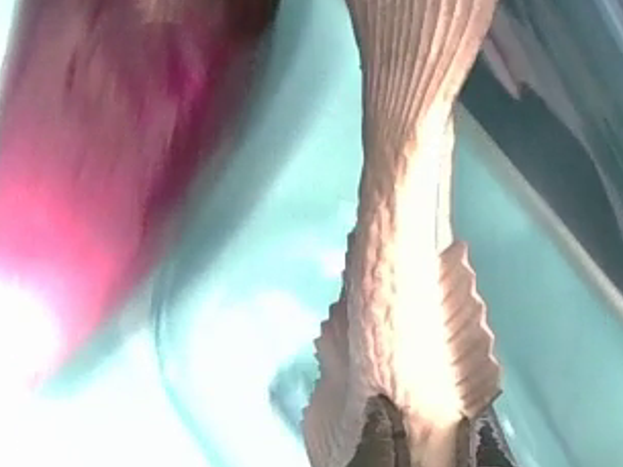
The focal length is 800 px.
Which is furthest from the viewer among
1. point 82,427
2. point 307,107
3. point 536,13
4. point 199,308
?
point 82,427

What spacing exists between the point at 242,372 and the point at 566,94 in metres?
0.114

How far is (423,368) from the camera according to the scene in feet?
0.412

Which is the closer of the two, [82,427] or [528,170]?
[528,170]

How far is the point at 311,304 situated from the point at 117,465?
0.091 meters

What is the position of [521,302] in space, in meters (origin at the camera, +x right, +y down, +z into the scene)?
(0.051, 0.016, 0.191)

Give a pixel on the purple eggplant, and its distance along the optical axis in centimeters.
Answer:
[119,78], 16.8 centimeters

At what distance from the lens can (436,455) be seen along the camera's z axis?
0.112 meters

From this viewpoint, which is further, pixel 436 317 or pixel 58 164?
pixel 58 164

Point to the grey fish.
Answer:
(405, 262)

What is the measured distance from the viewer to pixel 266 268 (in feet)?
0.692

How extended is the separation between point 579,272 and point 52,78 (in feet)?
0.395

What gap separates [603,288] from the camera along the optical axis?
18.4 centimetres

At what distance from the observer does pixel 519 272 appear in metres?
0.189

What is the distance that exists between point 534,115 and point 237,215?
0.078 metres

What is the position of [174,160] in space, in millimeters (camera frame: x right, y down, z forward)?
(-28, -16, 180)

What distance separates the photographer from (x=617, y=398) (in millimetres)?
191

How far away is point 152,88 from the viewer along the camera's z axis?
16.9cm

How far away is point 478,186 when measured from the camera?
185 mm
